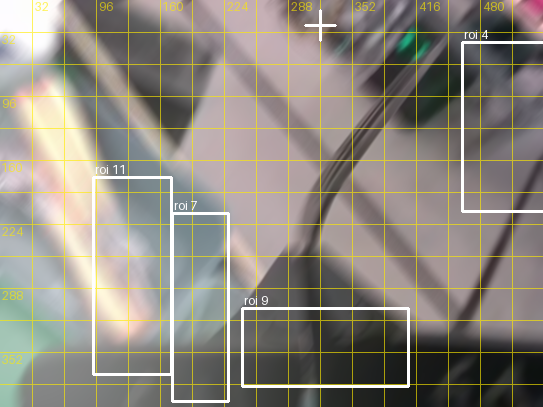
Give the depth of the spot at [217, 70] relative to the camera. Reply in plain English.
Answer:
About 1.88 m.
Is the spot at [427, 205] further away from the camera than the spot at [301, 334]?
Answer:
yep
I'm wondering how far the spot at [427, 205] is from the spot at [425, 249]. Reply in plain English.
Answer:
Close to 0.33 m.
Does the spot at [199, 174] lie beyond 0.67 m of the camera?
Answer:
yep
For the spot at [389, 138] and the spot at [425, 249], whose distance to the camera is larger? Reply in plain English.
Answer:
That's the spot at [389, 138].
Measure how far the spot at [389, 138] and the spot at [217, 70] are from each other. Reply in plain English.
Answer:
The distance is about 1.16 m.
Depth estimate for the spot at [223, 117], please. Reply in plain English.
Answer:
The spot at [223, 117] sits about 1.72 m away.
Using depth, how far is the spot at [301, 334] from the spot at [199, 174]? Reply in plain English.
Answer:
They're about 1.46 m apart.
